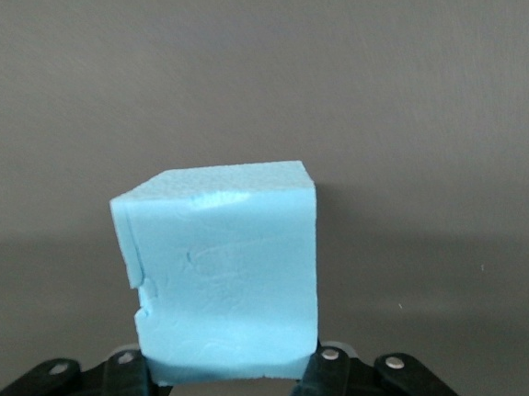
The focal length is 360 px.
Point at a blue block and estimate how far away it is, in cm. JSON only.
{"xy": [216, 239], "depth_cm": 9.4}
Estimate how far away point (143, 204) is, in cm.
9.1
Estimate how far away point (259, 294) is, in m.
0.100
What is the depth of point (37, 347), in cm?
21.2
